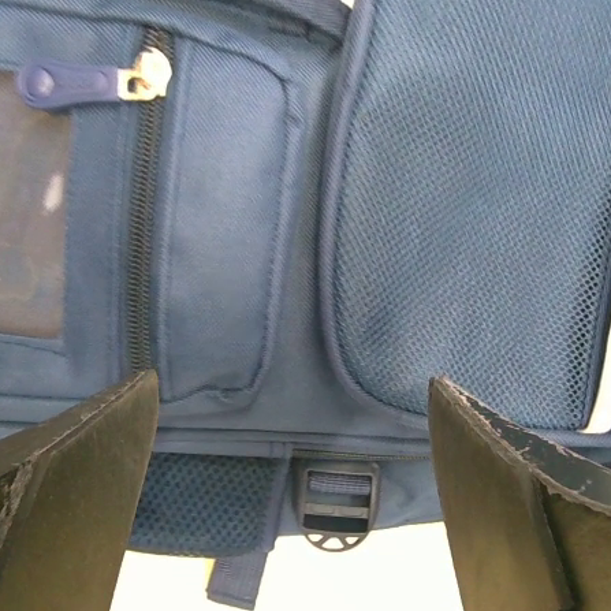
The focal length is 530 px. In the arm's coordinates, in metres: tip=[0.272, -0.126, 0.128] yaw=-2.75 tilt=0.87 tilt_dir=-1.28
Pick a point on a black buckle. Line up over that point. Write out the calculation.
Black buckle: pixel (336, 503)
Where the gripper would land: (284, 377)
Error right in the picture ≈ 0.021 m
Error up in the picture ≈ -0.050 m
Picture right, in the arm's axes = (cos(yaw), sin(yaw)) = (cos(-2.75), sin(-2.75)) = (-0.924, -0.382)
Picture up, in the arm's axes = (-sin(yaw), cos(yaw)) = (0.382, -0.924)
Move = error right × picture right + error up × picture up = 0.021 × (-0.924, -0.382) + (-0.050) × (0.382, -0.924) = (-0.039, 0.038) m
Goal = tip + move = (0.272, -0.126) + (-0.039, 0.038) = (0.233, -0.088) m
Length of the move = √((-0.039)² + 0.038²) = 0.054 m
Lined up to begin with (within 0.02 m)? 0.054 ≥ 0.02, so no
